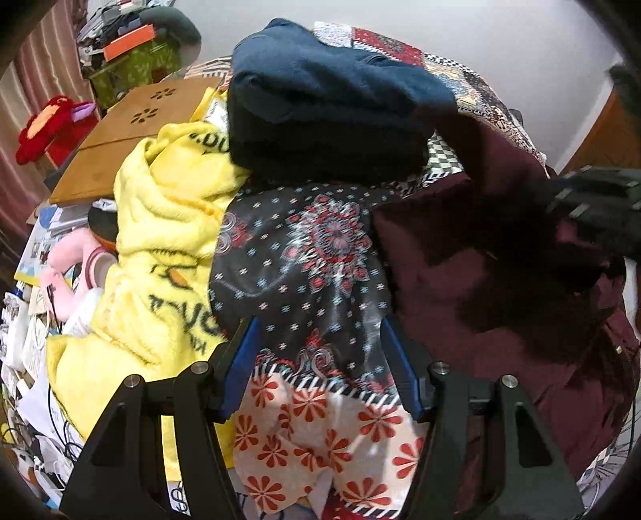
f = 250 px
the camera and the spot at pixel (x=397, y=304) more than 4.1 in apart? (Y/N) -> Y.
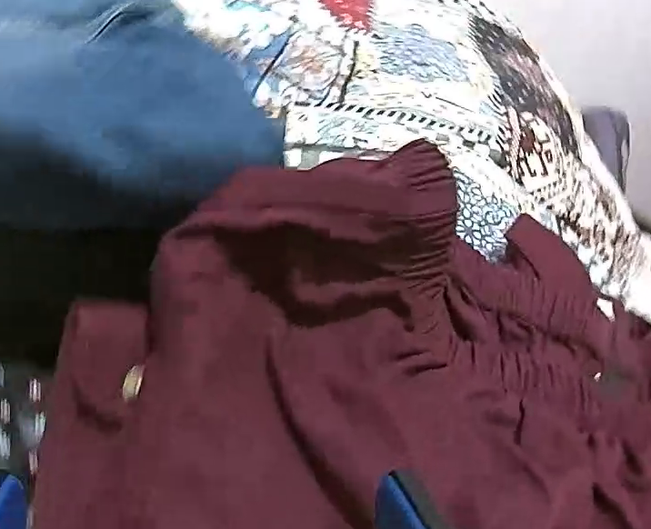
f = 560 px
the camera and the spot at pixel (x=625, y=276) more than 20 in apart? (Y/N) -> Y.
